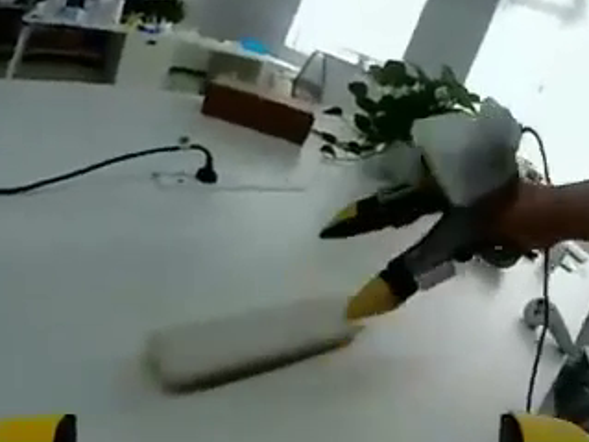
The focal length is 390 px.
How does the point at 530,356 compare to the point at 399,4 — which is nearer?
the point at 530,356

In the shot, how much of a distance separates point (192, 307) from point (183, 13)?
3559mm

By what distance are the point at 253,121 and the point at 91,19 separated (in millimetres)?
2634

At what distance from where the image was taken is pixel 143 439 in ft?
0.784

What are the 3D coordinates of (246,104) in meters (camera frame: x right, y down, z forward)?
(-0.130, -0.313, 1.013)

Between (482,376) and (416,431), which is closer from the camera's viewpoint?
(416,431)

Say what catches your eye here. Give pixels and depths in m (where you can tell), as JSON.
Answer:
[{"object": "brown box", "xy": [259, 111], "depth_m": 1.022}, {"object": "potted plant", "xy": [401, 108], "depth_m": 1.025}, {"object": "white table", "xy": [60, 274], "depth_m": 0.345}, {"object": "black cable", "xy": [41, 182]}, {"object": "long flat beige cutlery case", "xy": [250, 344], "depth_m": 0.359}]

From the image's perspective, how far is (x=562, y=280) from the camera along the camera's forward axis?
3.086 feet

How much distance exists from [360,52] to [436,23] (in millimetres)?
921

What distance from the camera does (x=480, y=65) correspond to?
252.2cm

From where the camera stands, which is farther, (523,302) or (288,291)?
(523,302)

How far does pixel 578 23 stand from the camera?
187.9cm

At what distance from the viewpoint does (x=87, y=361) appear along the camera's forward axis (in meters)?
0.277

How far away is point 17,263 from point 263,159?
58.7 centimetres

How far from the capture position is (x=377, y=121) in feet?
3.361

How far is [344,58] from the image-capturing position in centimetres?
369.4

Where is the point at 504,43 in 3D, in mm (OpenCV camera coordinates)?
(1528, -1322, 2348)

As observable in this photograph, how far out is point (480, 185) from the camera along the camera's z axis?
0.875ft
